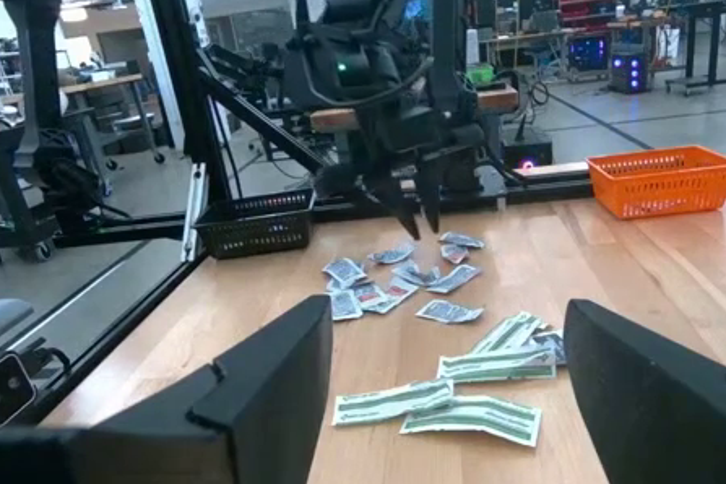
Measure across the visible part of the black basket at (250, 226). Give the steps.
True span: about 14.5 cm
Opposite edges: (198, 234), (310, 217)
Apparent span = sqrt((310 - 198)^2 + (234 - 217)^2) = 113 px
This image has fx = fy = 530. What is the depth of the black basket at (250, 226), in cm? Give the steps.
Distance from the camera = focal length * true span / apparent span = 530 * 14.5 / 113 = 68.0 cm
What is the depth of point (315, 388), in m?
0.090
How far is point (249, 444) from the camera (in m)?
0.063
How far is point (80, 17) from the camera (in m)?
4.164
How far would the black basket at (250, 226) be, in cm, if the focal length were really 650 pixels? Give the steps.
Distance from the camera = focal length * true span / apparent span = 650 * 14.5 / 113 = 83.4 cm
